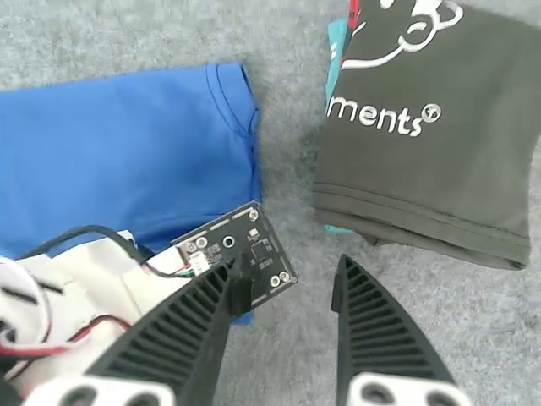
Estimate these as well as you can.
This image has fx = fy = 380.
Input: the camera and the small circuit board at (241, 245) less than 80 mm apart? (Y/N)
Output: N
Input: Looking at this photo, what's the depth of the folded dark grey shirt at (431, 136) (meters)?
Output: 0.26 m
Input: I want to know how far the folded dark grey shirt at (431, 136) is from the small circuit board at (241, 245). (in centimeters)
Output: 17 cm
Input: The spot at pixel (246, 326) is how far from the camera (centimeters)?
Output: 30 cm
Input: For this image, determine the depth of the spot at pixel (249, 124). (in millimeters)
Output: 285 mm
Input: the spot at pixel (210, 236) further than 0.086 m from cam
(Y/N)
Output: Y
